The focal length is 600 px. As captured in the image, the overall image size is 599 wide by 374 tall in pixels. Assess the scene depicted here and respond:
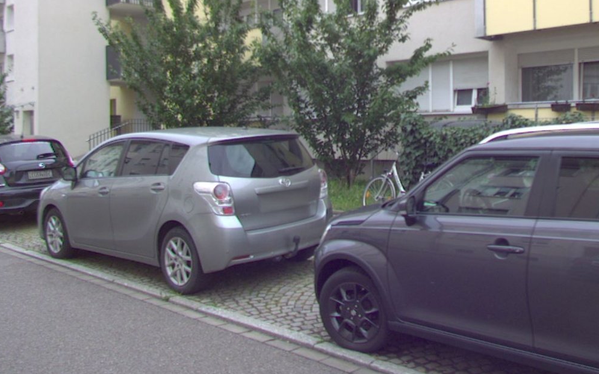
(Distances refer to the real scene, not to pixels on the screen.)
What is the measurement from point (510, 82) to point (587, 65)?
168 cm

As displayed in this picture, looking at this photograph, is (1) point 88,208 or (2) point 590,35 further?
(2) point 590,35

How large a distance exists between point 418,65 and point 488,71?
6.18 ft

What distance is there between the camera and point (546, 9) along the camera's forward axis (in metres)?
11.4

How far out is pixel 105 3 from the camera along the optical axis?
23.1 metres

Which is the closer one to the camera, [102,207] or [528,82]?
[102,207]

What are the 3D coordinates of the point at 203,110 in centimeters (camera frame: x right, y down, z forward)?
(-244, -192, 1563)

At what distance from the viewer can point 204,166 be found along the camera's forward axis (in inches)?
233

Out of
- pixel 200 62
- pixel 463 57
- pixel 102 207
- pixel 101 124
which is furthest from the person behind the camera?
pixel 101 124

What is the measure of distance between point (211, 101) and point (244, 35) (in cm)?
211

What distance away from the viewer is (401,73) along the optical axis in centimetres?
1272

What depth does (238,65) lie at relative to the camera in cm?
1637

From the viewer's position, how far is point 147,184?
21.1 feet

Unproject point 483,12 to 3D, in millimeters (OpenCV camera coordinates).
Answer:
(4008, -3681, 12481)

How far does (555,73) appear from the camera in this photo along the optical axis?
13.2 m

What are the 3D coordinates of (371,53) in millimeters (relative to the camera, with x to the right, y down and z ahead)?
(1397, -2540, 11476)

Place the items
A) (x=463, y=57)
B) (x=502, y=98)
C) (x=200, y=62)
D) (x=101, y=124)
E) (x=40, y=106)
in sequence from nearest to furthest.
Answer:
(x=502, y=98)
(x=463, y=57)
(x=200, y=62)
(x=40, y=106)
(x=101, y=124)

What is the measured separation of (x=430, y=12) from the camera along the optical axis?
14305mm

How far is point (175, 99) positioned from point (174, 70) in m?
1.80

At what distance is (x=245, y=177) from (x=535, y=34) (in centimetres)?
915

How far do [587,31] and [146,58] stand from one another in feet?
34.4

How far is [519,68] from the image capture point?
13469mm

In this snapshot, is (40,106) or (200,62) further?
(40,106)
